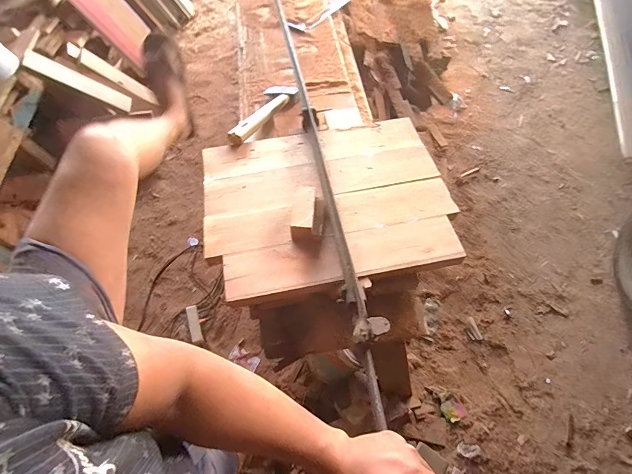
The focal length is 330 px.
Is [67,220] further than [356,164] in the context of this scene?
No

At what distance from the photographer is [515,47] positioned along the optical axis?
2213 millimetres

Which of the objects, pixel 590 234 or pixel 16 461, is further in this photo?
pixel 590 234

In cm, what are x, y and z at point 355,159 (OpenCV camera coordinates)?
(10.0, -19.6, 84.8)

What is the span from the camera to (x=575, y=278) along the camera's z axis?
158.7 centimetres

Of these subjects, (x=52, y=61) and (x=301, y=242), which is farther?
(x=52, y=61)

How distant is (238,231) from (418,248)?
1.305 feet

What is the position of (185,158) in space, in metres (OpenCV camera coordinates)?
(-0.742, -0.445, 1.888)

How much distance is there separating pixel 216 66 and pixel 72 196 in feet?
6.82

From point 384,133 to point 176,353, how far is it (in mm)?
762

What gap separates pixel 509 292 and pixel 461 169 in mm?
747

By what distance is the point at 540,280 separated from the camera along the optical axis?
1.60m

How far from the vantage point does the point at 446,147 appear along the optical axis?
2.00 meters

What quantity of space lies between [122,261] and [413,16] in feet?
5.00

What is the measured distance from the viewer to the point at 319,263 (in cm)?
68.6

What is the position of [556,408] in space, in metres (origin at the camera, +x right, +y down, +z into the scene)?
(0.991, 0.707, 1.366)

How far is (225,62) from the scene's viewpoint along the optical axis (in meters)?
2.23

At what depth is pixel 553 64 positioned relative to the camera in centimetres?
211.2

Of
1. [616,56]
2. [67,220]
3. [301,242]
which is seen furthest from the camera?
[616,56]

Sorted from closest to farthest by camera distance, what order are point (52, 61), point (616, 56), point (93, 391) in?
point (93, 391), point (52, 61), point (616, 56)

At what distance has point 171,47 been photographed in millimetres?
857

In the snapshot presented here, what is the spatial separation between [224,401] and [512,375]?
4.877 ft

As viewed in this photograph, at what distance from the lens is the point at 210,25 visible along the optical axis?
7.954 ft
